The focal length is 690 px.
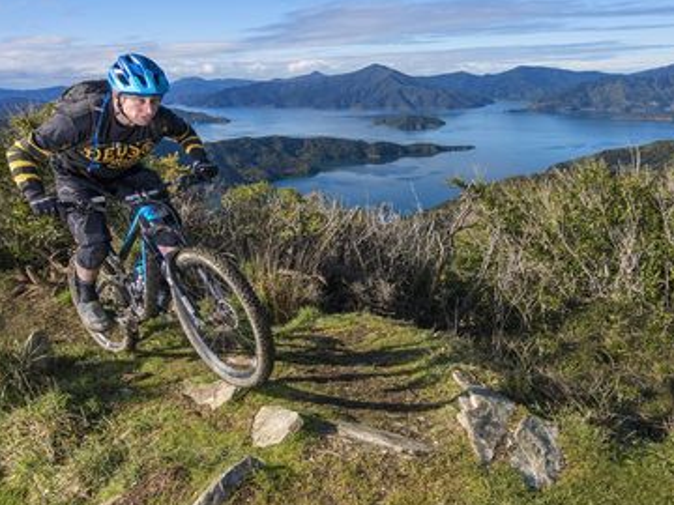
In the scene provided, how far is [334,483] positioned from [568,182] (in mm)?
6841

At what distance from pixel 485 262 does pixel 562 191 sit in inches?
83.6

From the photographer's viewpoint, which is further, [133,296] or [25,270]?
[25,270]

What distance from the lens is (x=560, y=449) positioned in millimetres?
4119

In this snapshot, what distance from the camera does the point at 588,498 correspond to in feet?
12.2

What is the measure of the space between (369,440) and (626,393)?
2.61 meters

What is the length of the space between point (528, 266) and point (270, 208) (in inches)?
137

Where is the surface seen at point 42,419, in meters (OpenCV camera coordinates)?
(-1.99, 1.14, 4.98)

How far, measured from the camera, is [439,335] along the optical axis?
6.12m

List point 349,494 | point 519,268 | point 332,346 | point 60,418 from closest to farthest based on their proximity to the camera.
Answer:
point 349,494
point 60,418
point 332,346
point 519,268

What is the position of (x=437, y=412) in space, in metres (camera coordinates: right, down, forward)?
(0.69, 1.09, 4.63)

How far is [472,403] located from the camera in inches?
178

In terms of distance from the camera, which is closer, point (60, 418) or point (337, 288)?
point (60, 418)

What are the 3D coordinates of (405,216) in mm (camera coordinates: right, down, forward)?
(1044, -551, 10309)

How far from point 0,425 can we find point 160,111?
2519 millimetres

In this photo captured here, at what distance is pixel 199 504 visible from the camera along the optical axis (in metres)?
3.79

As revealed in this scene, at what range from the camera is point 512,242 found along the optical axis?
884 centimetres

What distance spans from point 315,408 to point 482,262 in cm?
441

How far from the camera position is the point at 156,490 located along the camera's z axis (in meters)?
4.07

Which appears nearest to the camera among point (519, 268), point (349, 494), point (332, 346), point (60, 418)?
point (349, 494)

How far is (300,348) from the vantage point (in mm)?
5935

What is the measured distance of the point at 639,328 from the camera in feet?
23.0

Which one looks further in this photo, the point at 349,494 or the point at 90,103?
the point at 90,103
